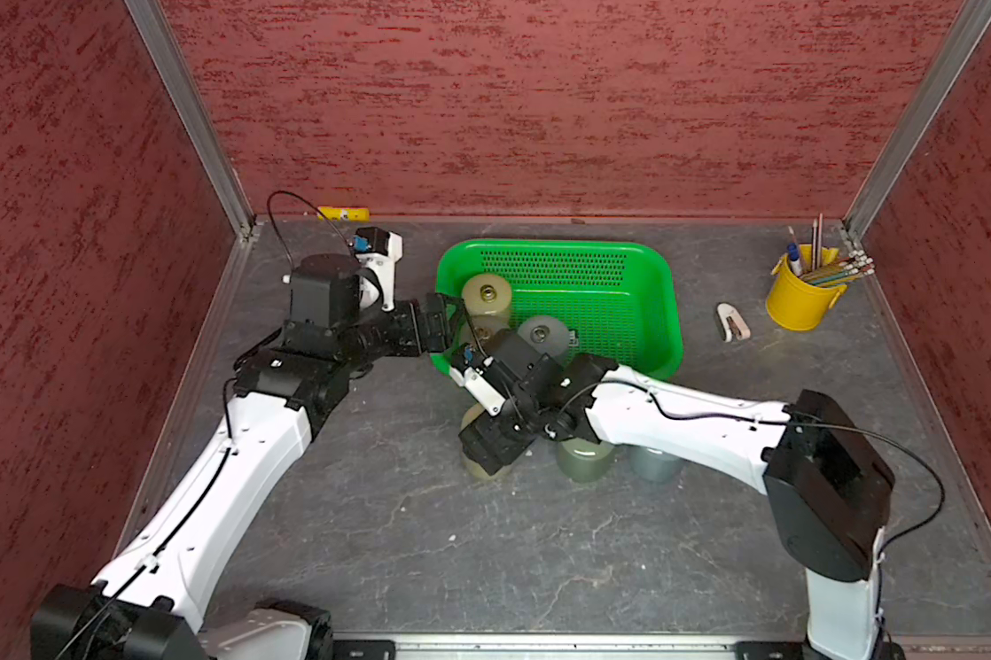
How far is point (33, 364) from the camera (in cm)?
73.7
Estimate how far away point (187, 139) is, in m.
1.08
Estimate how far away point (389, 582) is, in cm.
82.4
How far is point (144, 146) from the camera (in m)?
0.95
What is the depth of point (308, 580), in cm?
82.7
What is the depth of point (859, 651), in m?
0.62
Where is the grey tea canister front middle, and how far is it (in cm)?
(555, 336), 95.3 cm
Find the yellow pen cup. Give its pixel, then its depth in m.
(799, 300), 1.026 m
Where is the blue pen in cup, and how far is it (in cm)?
(793, 253), 103.2 cm
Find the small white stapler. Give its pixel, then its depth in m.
(727, 314), 1.073 m
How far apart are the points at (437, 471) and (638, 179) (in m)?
0.64
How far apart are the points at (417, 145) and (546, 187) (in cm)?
25.2
